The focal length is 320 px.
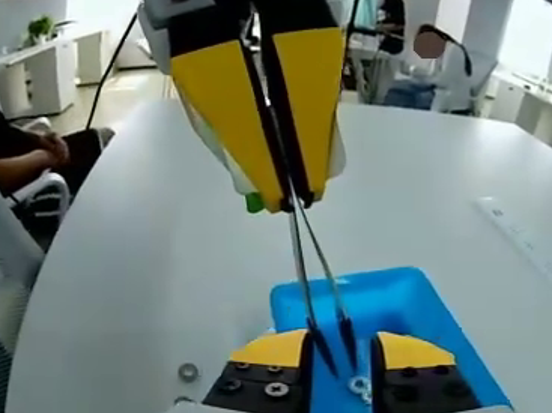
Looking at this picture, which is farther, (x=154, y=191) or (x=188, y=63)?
(x=154, y=191)

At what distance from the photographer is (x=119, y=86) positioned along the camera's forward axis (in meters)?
3.226

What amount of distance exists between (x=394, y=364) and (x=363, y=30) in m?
1.922

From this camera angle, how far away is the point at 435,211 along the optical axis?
0.389 meters

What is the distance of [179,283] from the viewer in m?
0.277

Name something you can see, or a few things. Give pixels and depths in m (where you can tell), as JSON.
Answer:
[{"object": "tweezers", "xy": [298, 250]}, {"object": "washer", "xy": [358, 389], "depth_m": 0.194}]

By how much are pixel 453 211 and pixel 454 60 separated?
2.009 meters

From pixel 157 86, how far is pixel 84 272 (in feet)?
11.242

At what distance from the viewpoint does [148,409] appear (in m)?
0.177

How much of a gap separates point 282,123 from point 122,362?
22.4 centimetres

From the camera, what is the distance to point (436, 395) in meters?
0.063

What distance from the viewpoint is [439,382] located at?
0.068m

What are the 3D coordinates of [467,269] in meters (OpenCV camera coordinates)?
(0.206, 0.073, 0.299)

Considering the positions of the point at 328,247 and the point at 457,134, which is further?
the point at 457,134

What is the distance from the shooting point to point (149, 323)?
0.238 m

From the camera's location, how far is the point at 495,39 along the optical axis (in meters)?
2.943

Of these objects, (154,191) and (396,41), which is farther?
(396,41)

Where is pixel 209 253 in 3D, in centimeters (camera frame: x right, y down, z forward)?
(-6.7, 4.6, 31.2)
